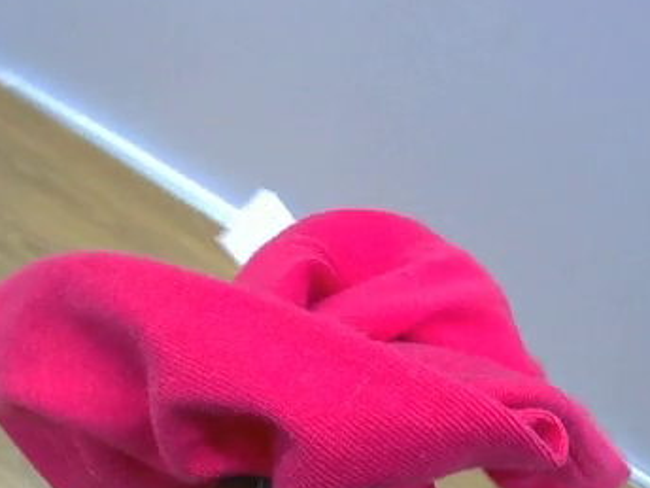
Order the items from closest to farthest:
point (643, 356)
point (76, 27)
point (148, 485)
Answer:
point (148, 485) → point (643, 356) → point (76, 27)

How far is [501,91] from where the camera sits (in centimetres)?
51.8

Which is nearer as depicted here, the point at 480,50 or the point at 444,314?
the point at 444,314

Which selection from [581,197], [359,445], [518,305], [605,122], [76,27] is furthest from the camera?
[76,27]

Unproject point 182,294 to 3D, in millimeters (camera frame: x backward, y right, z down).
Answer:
(-108, -21, 7)

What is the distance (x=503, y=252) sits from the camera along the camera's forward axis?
606 millimetres

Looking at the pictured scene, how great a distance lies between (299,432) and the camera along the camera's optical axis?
95 millimetres

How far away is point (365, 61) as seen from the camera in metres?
0.579

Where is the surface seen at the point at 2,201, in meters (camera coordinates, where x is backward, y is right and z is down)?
(-0.794, -0.339, -0.044)

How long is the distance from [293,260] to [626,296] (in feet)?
1.572

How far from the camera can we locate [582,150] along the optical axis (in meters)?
0.504

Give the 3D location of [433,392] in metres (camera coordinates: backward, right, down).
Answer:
(-0.099, 0.015, 0.020)

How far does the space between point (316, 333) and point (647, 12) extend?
396 millimetres

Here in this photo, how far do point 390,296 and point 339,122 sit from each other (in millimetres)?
514

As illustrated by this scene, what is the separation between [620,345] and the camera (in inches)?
23.03

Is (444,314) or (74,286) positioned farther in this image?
(444,314)

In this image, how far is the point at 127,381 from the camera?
0.369ft

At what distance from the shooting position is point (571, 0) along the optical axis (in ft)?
1.480

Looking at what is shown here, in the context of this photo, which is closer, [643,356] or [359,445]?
[359,445]

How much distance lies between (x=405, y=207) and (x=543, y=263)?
0.418 ft

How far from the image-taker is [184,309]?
0.106 m

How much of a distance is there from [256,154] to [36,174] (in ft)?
0.856
